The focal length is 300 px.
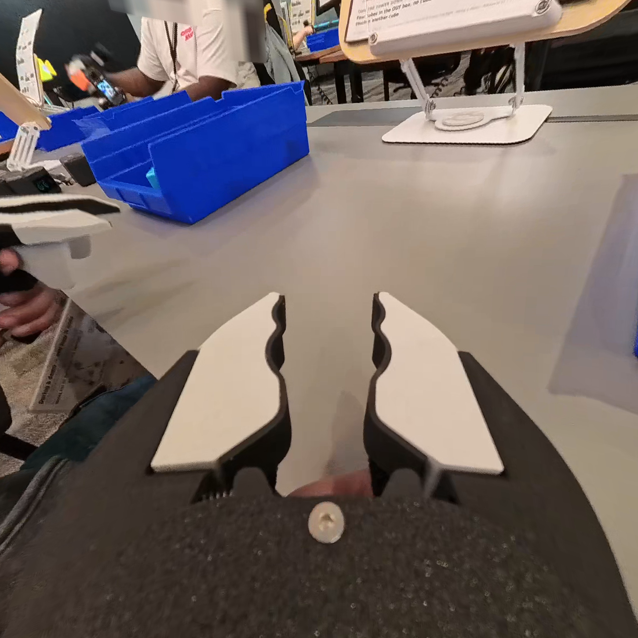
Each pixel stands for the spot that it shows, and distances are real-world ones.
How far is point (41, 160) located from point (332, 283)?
1.524 meters

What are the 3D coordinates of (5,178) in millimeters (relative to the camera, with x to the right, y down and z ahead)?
(-676, -304, 667)

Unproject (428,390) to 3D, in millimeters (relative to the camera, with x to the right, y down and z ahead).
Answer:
(30, 19, 78)

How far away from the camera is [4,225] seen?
8.38 inches

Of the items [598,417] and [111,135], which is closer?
[598,417]

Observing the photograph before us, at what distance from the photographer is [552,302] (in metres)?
0.195

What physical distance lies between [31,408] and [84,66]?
3.879 ft

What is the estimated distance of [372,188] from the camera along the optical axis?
380 millimetres

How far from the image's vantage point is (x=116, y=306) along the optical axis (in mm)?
305

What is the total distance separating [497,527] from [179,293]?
0.306 m

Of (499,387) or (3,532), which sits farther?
(3,532)

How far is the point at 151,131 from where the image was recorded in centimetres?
51.1

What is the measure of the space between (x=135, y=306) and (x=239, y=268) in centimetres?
10.7

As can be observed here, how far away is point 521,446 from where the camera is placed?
64 millimetres

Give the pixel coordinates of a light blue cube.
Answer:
[153, 177]

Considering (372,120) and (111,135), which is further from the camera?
(372,120)

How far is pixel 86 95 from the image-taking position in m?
2.994

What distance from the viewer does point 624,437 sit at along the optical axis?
133mm
